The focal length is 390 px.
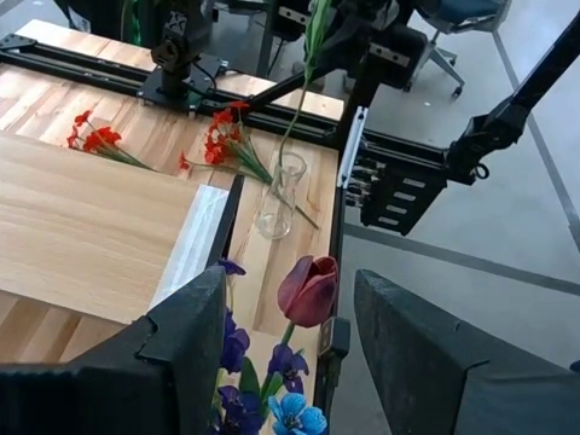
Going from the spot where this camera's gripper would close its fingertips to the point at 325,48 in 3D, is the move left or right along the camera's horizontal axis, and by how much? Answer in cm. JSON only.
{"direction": "right", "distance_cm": 3.8}

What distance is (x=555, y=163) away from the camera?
257.2 cm

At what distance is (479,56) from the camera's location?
3.226 m

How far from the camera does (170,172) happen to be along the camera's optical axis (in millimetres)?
680

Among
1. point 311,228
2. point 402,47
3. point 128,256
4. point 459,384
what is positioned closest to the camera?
point 459,384

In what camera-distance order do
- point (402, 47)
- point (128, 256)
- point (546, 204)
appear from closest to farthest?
point (128, 256) → point (402, 47) → point (546, 204)

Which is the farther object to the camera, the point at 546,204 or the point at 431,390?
the point at 546,204

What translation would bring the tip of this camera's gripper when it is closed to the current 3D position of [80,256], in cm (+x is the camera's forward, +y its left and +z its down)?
(27.2, 21.5, 2.0)

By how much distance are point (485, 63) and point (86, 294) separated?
3.517 metres

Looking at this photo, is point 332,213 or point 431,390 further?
point 332,213

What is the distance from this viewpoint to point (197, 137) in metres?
0.750

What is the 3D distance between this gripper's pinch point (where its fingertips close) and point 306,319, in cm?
14.0

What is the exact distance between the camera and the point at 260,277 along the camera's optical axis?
59.3cm

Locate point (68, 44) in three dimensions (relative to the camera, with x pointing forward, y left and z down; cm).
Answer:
(83.4, 49.6, -38.8)

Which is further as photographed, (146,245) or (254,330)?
(254,330)

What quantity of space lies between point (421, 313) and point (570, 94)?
3.923m

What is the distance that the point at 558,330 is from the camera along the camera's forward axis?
1.770 m

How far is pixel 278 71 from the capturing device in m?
2.408

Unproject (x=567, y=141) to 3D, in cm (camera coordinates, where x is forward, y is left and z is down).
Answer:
(276.4, -185.9, -50.9)

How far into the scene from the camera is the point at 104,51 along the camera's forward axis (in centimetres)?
85.0

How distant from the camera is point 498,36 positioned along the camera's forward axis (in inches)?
139.63

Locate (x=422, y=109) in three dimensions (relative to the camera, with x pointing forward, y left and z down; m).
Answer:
(2.558, -0.835, -0.689)

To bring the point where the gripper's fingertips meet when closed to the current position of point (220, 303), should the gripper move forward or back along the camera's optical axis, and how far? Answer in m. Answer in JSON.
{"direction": "back", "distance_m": 0.023}

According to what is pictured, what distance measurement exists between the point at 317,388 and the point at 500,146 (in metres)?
0.551

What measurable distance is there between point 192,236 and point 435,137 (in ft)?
7.373

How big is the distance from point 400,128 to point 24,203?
2241mm

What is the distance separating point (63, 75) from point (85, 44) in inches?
5.04
